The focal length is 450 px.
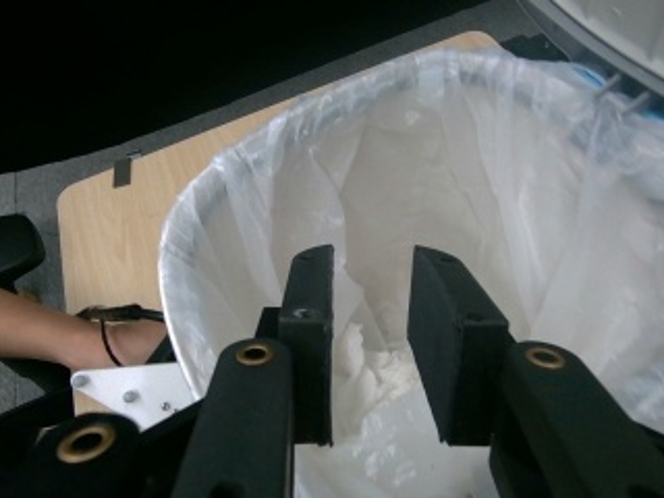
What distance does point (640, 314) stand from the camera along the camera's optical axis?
0.205 m

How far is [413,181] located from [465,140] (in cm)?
5.2

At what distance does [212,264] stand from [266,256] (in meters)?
0.033

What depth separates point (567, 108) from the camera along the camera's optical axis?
20.4cm

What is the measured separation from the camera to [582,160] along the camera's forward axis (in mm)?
204

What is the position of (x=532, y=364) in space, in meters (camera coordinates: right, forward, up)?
(0.030, 0.067, -0.017)

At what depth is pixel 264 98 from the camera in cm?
138.1

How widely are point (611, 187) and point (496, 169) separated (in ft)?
0.228

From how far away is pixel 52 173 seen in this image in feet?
4.810

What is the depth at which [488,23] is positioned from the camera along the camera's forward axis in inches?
59.61

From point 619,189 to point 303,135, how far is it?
0.143m

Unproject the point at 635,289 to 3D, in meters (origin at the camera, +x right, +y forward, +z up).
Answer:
(0.139, 0.206, -0.018)

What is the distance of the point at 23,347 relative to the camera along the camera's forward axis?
1.173ft

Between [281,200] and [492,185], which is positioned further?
[492,185]

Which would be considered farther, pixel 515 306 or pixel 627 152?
pixel 515 306

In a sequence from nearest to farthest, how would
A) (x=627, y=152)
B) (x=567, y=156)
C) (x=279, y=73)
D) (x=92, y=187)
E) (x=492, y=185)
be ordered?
(x=627, y=152), (x=567, y=156), (x=492, y=185), (x=92, y=187), (x=279, y=73)

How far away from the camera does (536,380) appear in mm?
63

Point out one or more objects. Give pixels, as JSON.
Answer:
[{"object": "clear bag liner", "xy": [511, 208]}]
